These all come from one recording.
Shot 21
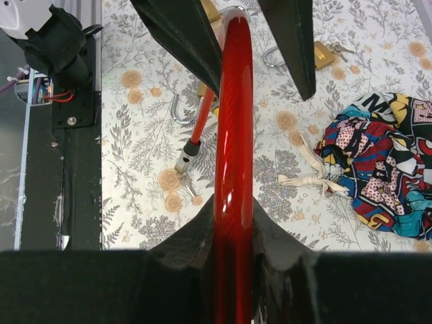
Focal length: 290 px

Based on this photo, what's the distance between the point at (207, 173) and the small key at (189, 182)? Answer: 1.3 inches
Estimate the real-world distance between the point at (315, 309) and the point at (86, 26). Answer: 27.4 inches
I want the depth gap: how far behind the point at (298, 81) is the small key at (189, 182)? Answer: 14.1 inches
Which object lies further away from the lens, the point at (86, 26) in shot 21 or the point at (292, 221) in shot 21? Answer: the point at (86, 26) in shot 21
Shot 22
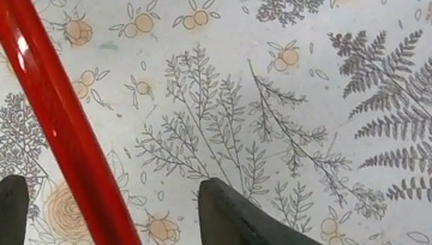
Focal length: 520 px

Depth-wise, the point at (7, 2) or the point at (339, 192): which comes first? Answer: the point at (7, 2)
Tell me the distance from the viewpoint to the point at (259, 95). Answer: 13.1 inches
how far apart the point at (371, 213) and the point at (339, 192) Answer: 0.8 inches
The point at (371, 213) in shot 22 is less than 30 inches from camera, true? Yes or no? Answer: yes
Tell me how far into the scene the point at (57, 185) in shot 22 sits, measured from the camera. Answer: 12.6 inches
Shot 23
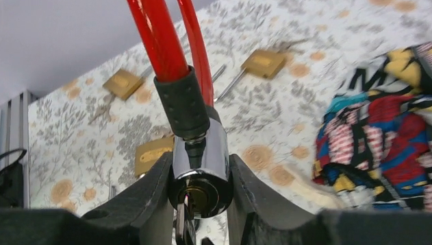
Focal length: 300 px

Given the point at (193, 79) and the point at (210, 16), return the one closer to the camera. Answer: the point at (193, 79)
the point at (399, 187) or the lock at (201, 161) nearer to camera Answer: the lock at (201, 161)
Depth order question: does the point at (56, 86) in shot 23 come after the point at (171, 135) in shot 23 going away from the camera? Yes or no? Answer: yes
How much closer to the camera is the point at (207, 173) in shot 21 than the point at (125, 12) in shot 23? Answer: 4.4 inches
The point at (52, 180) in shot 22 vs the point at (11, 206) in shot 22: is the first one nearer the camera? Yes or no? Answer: no
